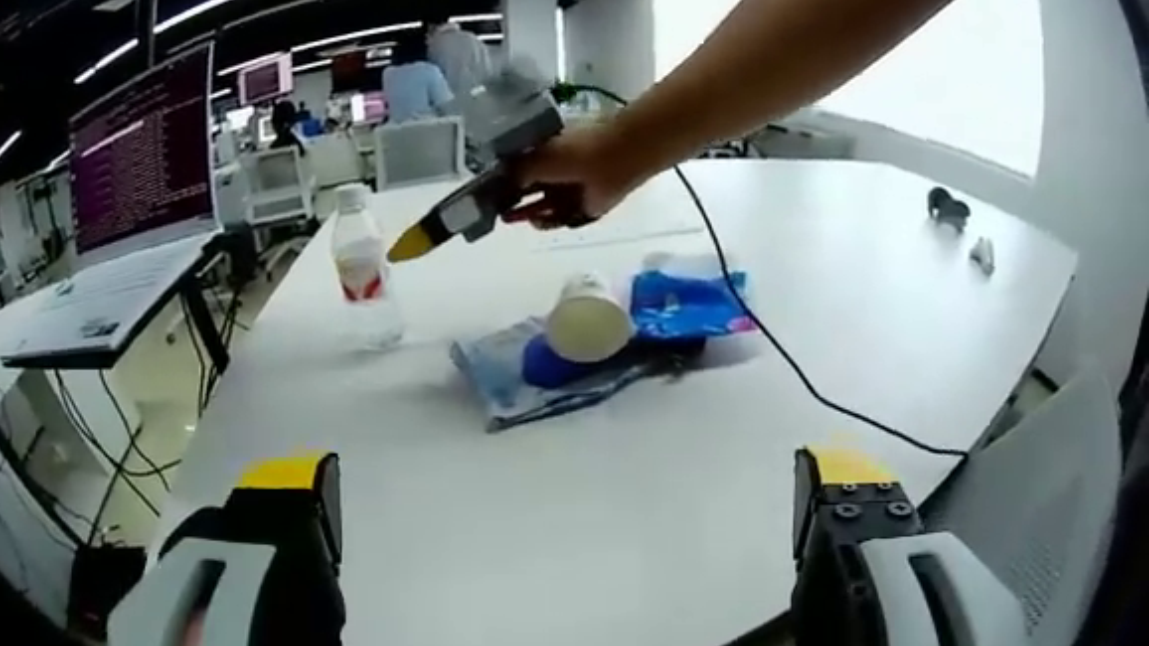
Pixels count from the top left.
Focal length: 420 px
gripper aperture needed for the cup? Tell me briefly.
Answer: I'd estimate 0.073 m.
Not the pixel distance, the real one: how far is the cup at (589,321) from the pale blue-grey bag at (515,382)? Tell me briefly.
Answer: roughly 0.086 m
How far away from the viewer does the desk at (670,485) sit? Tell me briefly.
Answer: Its depth is about 0.265 m.
